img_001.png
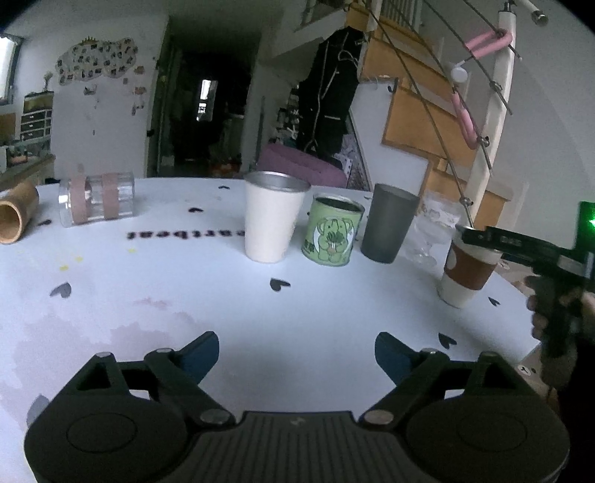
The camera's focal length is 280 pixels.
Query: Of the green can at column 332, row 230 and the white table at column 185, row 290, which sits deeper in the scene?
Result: green can
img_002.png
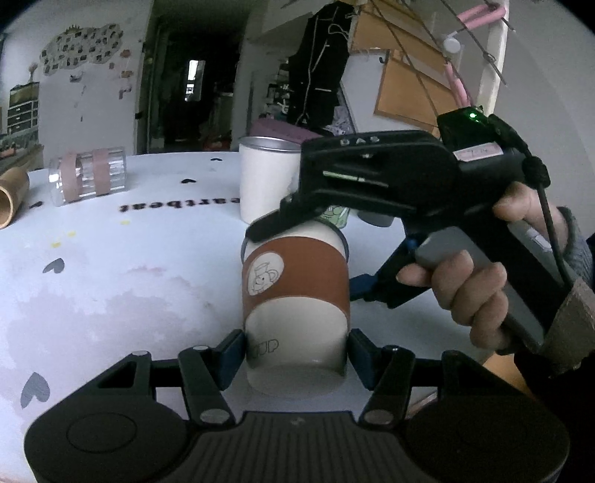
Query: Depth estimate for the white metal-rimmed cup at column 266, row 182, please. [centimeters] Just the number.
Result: 30.2
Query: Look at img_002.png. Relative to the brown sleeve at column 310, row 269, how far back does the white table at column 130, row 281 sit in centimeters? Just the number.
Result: 7.7
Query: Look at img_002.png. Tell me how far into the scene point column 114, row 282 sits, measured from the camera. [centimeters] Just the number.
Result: 21.1
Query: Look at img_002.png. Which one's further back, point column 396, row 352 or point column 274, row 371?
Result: point column 274, row 371
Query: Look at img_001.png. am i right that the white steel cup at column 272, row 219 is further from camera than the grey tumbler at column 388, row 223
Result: No.
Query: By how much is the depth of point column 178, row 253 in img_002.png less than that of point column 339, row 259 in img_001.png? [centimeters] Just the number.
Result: 11.1
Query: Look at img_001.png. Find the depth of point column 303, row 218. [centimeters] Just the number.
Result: 51.8
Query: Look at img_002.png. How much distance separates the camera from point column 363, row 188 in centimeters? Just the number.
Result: 13.9
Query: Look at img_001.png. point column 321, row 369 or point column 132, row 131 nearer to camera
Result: point column 321, row 369
